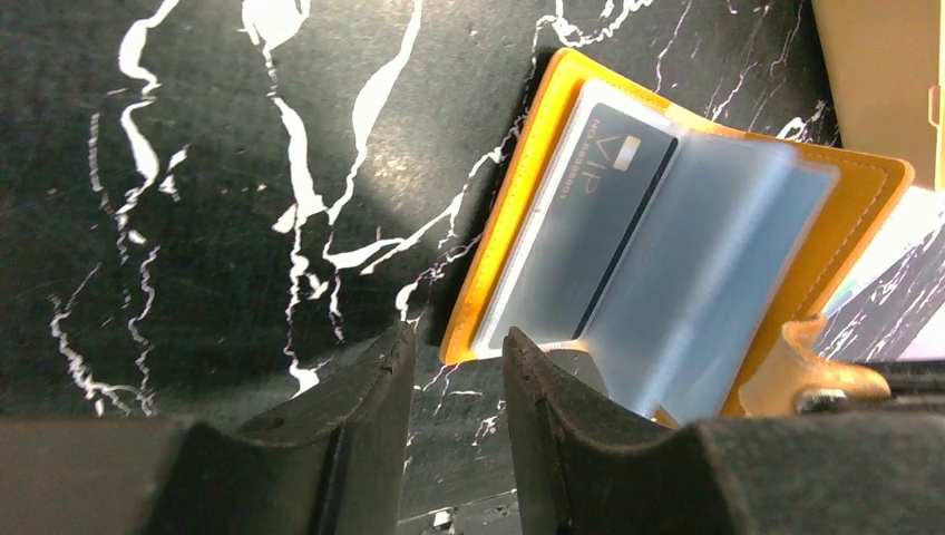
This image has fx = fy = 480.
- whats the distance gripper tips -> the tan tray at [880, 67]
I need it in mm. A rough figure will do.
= 178
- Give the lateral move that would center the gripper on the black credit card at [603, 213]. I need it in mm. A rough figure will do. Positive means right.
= +49
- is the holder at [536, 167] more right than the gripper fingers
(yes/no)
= yes
